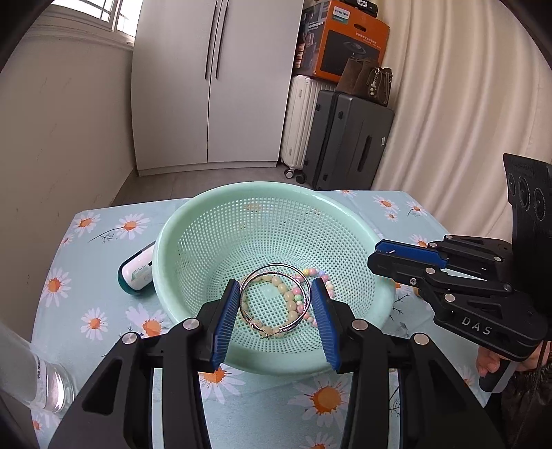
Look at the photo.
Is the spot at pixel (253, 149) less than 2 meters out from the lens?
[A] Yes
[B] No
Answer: [A] Yes
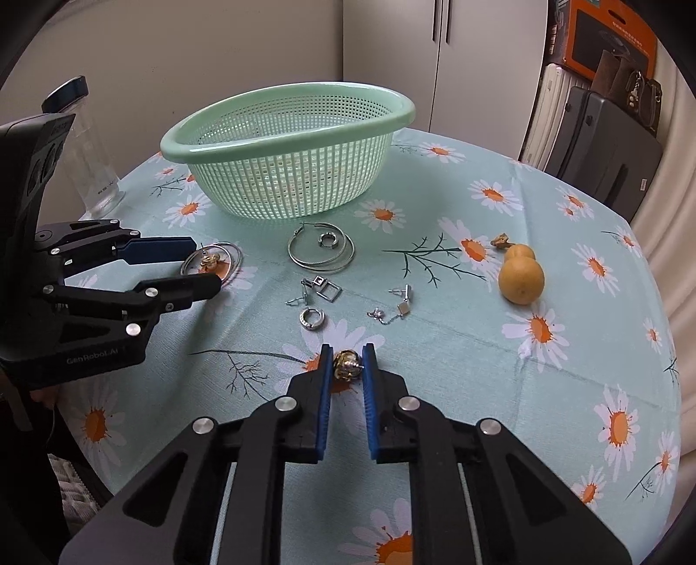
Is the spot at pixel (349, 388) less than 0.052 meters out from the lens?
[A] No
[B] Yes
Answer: [A] No
